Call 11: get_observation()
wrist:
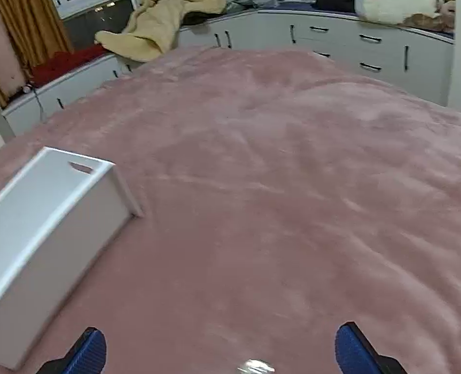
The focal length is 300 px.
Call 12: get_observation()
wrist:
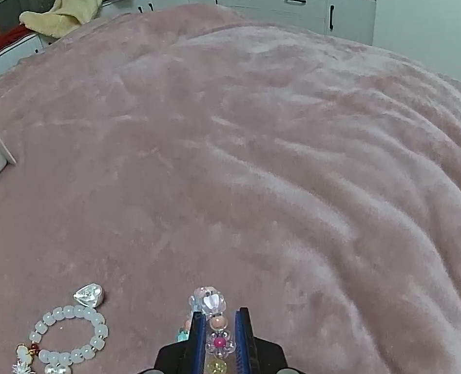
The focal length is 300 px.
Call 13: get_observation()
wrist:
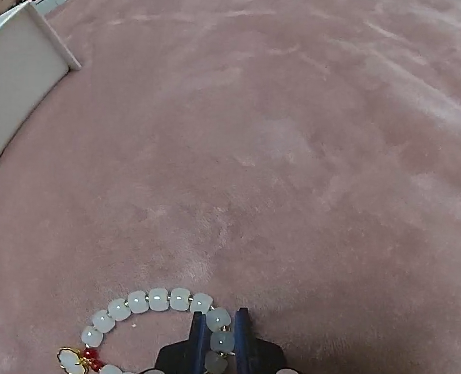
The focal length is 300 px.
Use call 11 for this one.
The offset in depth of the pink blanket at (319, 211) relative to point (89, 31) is -59.3 in.
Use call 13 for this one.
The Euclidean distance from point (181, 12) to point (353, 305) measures 11.9 in.
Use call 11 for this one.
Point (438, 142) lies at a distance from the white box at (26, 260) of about 24.0 in.
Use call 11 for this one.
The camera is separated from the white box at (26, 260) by 10.1 in.
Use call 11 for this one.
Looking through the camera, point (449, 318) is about 8.5 in away.
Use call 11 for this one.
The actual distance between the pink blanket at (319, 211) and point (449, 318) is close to 7.9 in.
